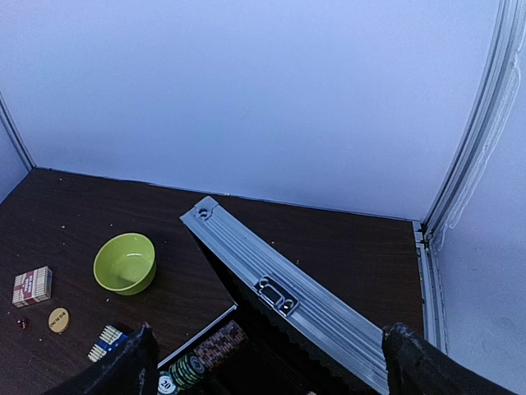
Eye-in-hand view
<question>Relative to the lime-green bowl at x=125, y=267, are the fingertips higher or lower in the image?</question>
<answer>lower</answer>
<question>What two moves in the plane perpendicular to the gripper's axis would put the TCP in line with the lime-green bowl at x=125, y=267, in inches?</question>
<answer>10.0 inches to the left, 8.0 inches down</answer>
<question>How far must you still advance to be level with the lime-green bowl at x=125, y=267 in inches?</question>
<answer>~11.4 inches</answer>
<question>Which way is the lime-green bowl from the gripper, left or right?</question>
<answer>left</answer>
